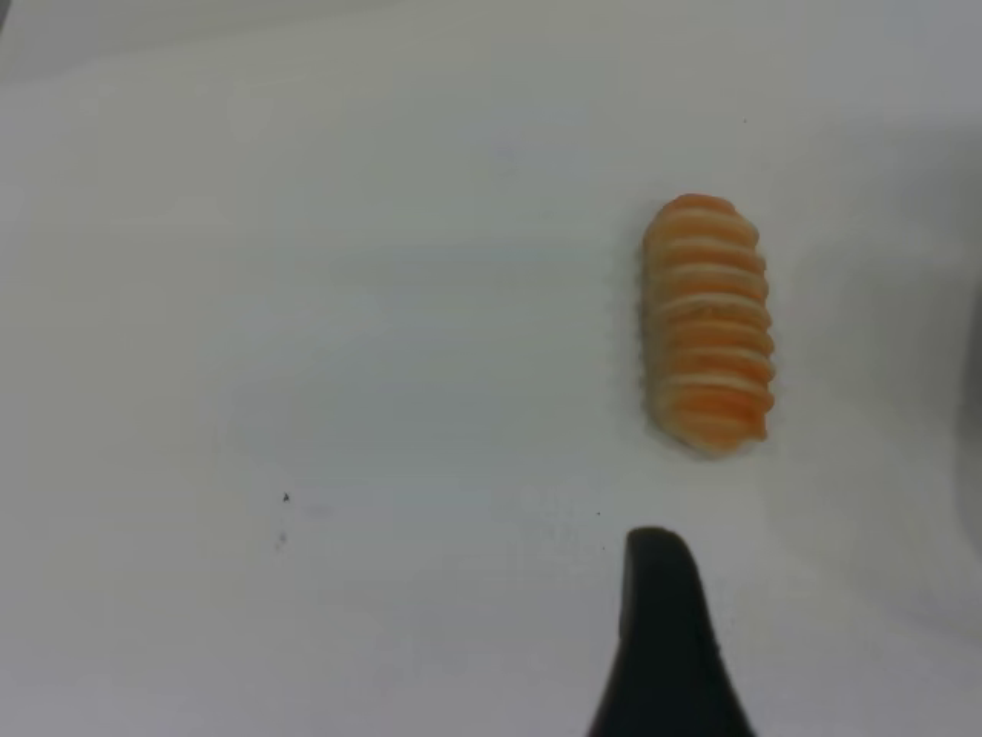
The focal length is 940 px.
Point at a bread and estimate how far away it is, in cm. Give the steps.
Location: (706, 340)
Endpoints: (642, 329), (770, 319)
Apparent size = sqrt((770 - 642)^2 + (329 - 319)^2) = 128 px
Physical size: about 6.5 cm
Depth = focal length * physical size / apparent size = 940 * 6.5 / 128 = 47.7 cm
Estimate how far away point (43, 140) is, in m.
0.55
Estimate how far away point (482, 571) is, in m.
0.45
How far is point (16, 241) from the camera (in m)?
0.52
